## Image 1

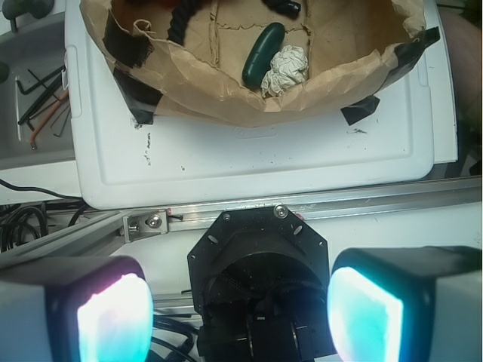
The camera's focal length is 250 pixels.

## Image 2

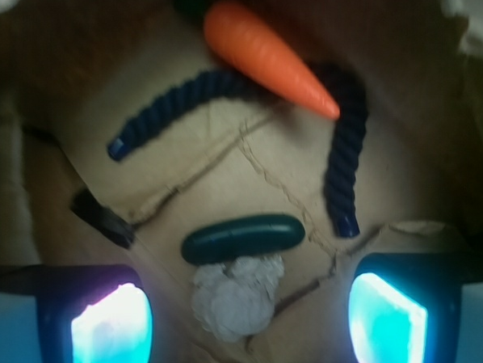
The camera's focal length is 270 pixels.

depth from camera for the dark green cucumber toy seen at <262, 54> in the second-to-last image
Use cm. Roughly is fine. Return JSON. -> {"value_cm": 20}
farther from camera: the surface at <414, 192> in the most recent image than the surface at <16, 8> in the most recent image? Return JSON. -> {"value": true}
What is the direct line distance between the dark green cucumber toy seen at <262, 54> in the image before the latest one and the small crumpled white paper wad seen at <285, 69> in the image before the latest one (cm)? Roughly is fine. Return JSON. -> {"value_cm": 3}
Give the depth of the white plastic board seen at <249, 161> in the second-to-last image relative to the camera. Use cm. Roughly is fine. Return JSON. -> {"value_cm": 25}
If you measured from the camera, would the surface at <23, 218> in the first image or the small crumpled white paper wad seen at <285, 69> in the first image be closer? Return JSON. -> {"value": "small crumpled white paper wad seen at <285, 69> in the first image"}
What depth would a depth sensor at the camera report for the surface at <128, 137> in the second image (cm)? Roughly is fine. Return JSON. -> {"value_cm": 17}
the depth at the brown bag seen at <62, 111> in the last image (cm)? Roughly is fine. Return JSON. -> {"value_cm": 18}
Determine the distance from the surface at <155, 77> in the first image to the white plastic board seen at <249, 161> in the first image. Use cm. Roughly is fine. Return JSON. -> {"value_cm": 13}
